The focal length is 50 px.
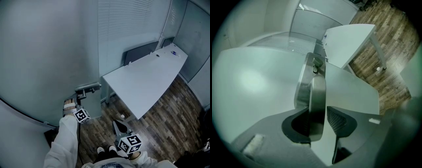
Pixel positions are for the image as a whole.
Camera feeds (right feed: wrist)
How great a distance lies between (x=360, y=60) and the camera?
82.5 centimetres

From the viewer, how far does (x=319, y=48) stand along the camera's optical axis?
909 mm

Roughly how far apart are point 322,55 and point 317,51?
13.5cm

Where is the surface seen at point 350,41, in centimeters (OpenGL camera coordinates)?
(29.8, 37.8, -31.9)

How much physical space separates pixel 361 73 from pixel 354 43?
784 millimetres

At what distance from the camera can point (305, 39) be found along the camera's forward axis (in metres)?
1.129

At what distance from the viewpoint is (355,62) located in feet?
3.106

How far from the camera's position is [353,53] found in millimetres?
297

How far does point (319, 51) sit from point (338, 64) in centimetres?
51.8

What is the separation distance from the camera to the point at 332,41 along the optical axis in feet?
2.280

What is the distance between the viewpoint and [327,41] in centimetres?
101.0

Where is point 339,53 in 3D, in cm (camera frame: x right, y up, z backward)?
(24.1, 32.2, -46.1)

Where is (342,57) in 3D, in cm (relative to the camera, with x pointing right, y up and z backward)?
(23.6, 24.2, -41.6)

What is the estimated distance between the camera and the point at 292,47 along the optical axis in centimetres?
65.7

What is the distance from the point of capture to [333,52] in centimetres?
58.7

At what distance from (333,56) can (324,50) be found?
554mm

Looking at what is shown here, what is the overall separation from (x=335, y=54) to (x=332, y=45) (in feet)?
0.869
